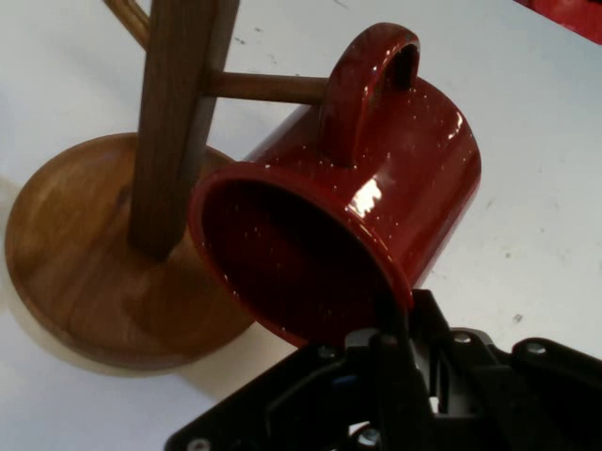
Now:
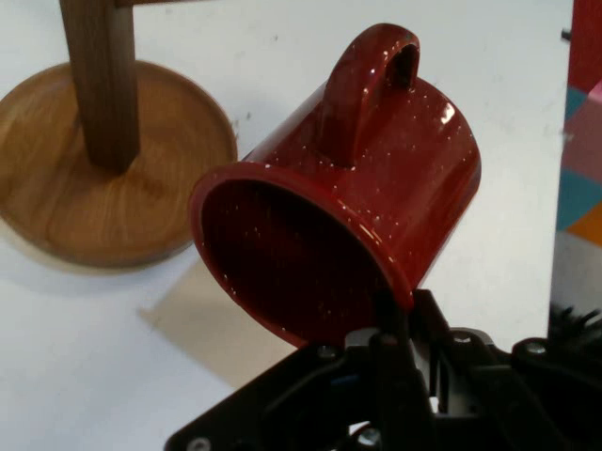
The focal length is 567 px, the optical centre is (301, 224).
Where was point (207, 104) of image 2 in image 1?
hidden
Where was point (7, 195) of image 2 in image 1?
[31, 273]
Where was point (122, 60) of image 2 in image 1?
[194, 148]
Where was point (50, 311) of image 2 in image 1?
[53, 414]
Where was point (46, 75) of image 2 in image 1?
[95, 144]
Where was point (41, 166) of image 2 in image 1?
[74, 244]
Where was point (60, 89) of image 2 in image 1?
[108, 161]
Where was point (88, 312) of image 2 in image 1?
[96, 421]
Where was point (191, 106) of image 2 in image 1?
hidden
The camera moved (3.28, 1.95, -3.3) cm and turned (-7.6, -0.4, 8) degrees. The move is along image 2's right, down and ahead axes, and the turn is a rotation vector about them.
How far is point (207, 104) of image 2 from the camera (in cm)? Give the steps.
Same point in image 1: hidden, so can't triangulate
Depth ≈ 36.5 cm
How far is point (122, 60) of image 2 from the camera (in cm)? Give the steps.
Same point in image 1: (194, 148)
Lens distortion: small
Corrected for the turn = (194, 148) rotated by (7.6, 0.4, -8) degrees = (180, 86)
Shift in x = 180 - 122 = 58 px
Pixels from centre = 180 - 301 = -121 px
Depth = (focal length × move right - pixels from centre × move ahead) / shift = (567 × 3.28 - (-121) × (-3.3)) / 58 = (1859.76 - 399.3) / 58 = 1460.46 / 58 = 25.2 cm
